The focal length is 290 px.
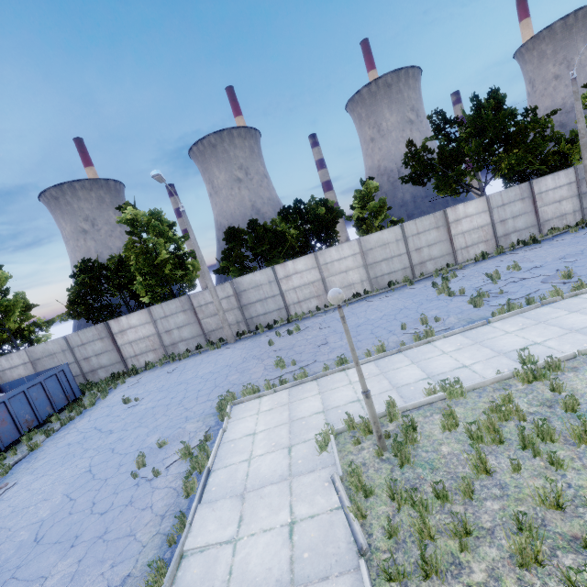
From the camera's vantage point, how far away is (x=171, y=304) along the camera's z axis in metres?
19.4

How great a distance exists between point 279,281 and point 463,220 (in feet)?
41.4

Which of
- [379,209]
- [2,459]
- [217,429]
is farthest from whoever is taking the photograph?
[379,209]

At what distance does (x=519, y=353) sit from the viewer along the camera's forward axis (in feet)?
23.2

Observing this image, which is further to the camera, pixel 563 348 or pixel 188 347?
pixel 188 347

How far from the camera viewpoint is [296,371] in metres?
11.2

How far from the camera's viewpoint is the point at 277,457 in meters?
6.80

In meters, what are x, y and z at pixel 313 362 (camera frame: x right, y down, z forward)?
(0.76, 2.67, 11.33)

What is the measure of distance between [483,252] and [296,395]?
15.9 meters

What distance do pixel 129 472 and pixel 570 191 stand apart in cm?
2741

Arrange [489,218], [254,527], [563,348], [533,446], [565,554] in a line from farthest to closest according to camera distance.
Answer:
[489,218]
[563,348]
[254,527]
[533,446]
[565,554]

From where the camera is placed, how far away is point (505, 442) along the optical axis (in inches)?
206

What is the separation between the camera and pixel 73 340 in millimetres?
19438

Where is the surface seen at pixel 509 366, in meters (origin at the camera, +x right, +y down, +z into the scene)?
(5.36, 1.81, 7.29)

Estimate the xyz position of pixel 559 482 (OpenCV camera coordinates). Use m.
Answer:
(3.89, 2.77, 4.29)

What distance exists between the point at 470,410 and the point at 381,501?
2.86 m

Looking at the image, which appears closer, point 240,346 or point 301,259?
point 240,346

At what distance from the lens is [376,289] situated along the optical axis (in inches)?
744

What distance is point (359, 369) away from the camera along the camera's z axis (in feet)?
18.6

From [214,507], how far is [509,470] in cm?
538

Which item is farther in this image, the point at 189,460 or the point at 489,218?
the point at 489,218

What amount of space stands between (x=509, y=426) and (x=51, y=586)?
8.97 m

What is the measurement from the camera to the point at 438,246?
1920 cm
